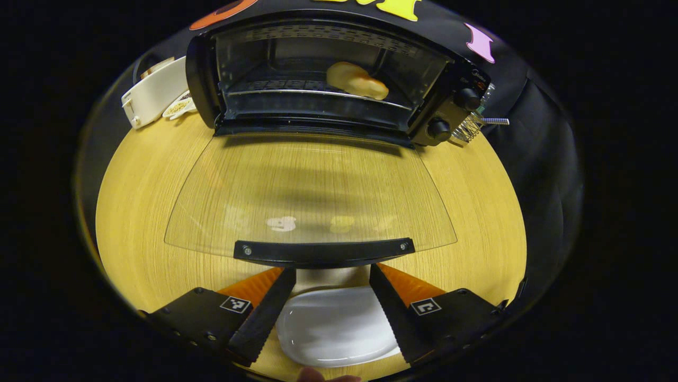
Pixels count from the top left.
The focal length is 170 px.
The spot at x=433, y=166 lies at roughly 228 mm from the camera.
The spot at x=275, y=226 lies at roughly 151 mm from the camera.
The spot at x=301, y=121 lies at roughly 182 mm from the camera.
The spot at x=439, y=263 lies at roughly 157 mm from the camera.
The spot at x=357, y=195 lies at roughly 182 mm from the camera.
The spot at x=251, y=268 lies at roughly 130 mm from the camera.
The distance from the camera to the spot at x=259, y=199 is 161 mm.
